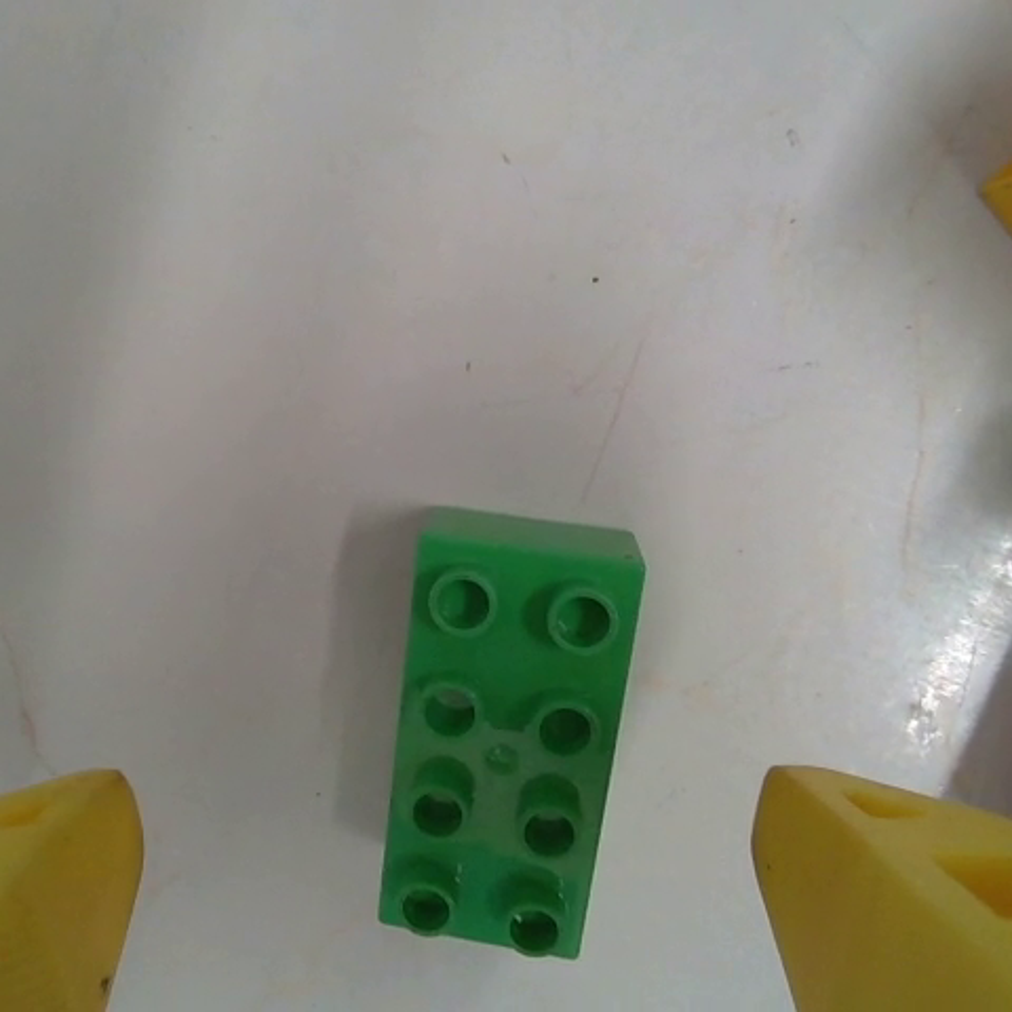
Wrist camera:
> What's the real length of the green brick at [526, 606], longest dimension, in m?
~0.066m
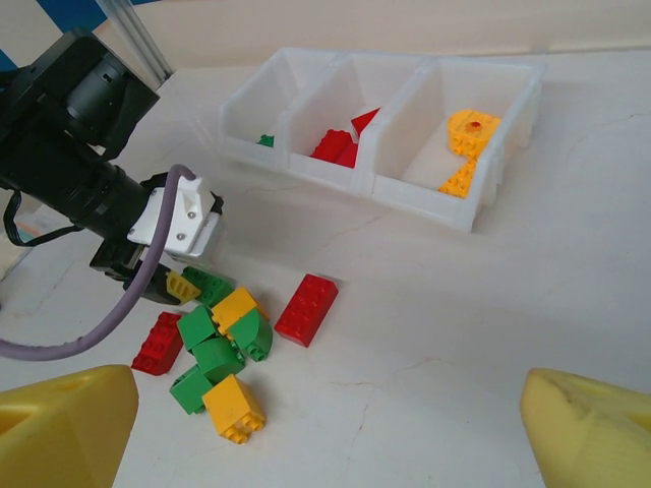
> What's the real length of the red rectangular plastic brick at [299, 322], longest dimension, in m?
~0.064m
